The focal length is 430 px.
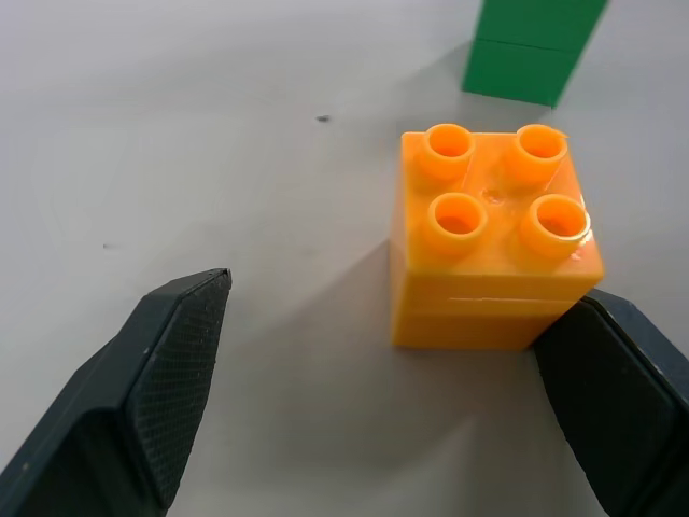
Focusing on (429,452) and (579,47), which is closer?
(429,452)

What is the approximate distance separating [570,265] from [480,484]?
0.152ft

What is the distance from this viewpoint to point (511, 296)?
0.075 m

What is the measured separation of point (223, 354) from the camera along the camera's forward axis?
3.89 inches

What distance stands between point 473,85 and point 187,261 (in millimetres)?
105

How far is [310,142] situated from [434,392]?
8.3 cm

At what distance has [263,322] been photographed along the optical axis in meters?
0.103

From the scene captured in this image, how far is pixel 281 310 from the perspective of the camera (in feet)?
0.342

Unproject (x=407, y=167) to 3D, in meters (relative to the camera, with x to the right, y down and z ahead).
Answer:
(0.012, -0.018, 0.083)

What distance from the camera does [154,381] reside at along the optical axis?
2.40 inches

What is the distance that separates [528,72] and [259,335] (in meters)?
0.111

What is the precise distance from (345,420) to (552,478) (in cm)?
4.2

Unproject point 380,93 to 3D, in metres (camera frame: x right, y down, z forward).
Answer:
(0.012, -0.057, 0.144)

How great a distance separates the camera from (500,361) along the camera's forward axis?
95mm

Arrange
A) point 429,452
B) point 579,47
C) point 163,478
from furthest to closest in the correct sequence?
point 579,47 > point 429,452 > point 163,478

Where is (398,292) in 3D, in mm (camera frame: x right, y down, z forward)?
(11, 6, 84)

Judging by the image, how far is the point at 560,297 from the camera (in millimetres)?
74

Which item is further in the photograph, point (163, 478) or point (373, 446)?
point (373, 446)

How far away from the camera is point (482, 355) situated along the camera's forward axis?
9.5 centimetres

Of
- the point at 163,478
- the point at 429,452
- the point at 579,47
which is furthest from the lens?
the point at 579,47

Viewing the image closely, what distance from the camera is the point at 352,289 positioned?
106 mm

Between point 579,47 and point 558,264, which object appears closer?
point 558,264

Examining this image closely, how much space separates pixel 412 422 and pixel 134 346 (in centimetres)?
5.7
